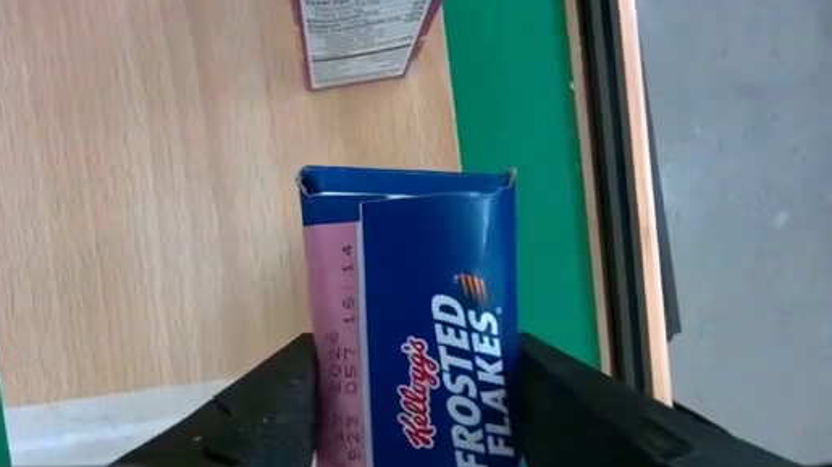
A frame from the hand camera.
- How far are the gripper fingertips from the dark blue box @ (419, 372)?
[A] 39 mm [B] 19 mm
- B
